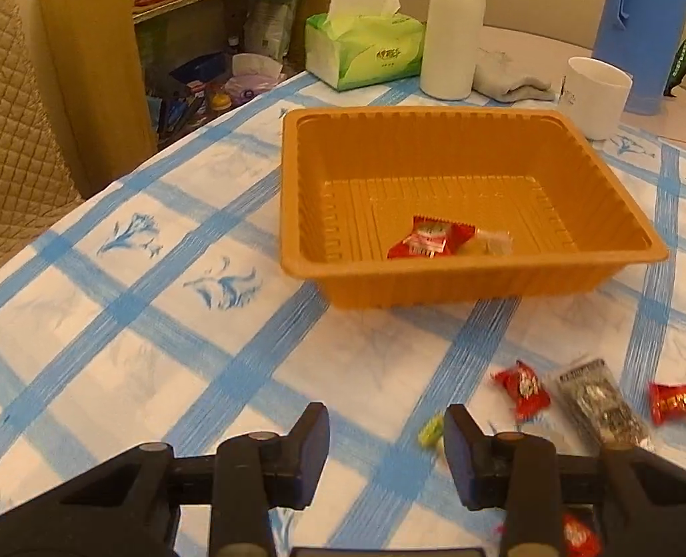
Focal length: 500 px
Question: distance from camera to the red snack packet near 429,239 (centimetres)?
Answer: It's roughly 35.9 cm from the lens.

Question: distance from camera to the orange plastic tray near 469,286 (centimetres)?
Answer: It's roughly 33.8 cm from the lens.

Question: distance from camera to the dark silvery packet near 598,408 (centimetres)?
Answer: It's roughly 27.2 cm from the lens.

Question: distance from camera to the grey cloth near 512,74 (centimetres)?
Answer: It's roughly 60.3 cm from the lens.

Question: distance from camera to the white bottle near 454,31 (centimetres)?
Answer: It's roughly 53.5 cm from the lens.

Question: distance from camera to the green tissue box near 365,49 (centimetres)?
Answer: It's roughly 57.7 cm from the lens.

